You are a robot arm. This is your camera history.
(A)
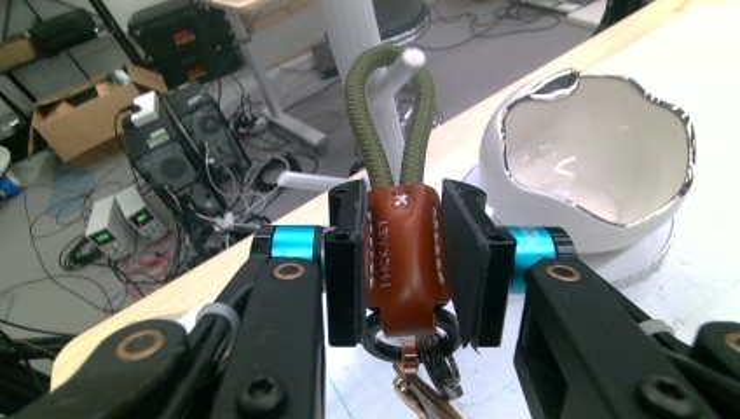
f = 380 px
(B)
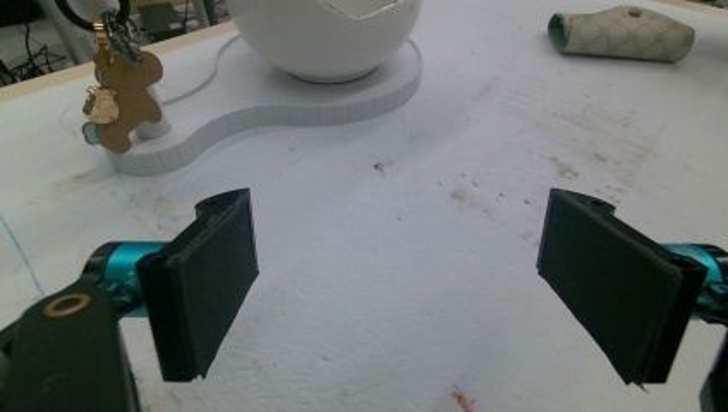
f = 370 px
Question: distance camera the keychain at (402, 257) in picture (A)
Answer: That's 0.100 m.

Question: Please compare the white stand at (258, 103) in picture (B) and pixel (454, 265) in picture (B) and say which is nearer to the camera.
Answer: Pixel (454, 265) in picture (B) is nearer the lens.

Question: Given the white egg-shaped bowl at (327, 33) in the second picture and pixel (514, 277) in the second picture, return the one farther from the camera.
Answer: The more distant is the white egg-shaped bowl at (327, 33) in the second picture.

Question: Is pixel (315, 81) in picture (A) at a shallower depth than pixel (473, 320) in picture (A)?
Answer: no

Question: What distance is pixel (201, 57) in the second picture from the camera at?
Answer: 0.310 m, roughly.

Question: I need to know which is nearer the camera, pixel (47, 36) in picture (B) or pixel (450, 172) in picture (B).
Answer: I'd say pixel (450, 172) in picture (B).

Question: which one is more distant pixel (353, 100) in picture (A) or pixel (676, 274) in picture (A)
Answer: I'd go with pixel (676, 274) in picture (A).

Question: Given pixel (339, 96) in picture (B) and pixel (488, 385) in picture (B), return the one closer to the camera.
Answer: It looks like pixel (488, 385) in picture (B) is nearer.

